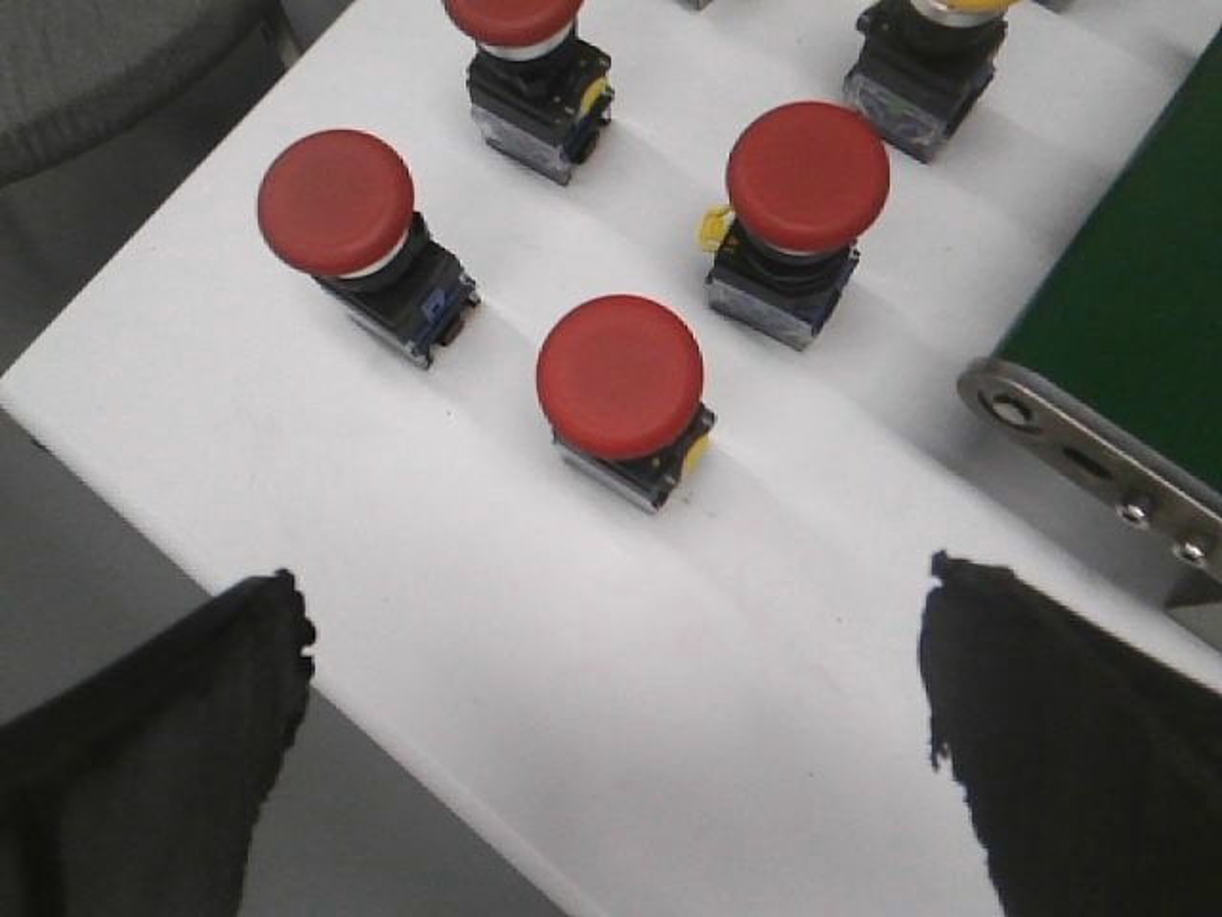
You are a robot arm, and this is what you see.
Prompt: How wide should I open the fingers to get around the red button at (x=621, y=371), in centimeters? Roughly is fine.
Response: 4

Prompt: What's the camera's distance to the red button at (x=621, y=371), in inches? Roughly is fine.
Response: 8

